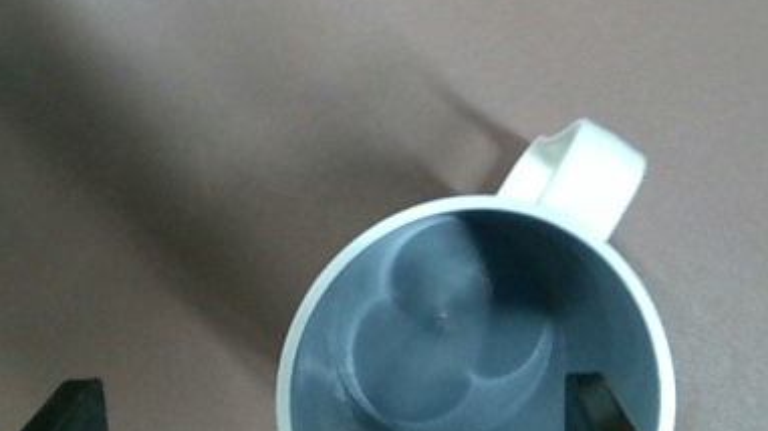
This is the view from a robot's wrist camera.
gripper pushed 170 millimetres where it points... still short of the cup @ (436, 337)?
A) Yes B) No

B

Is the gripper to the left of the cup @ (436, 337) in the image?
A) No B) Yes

B

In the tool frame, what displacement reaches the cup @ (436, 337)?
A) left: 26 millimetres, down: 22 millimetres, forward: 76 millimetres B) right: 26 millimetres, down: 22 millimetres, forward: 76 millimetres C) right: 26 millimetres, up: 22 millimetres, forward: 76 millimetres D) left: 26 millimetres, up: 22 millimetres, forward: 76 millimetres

B

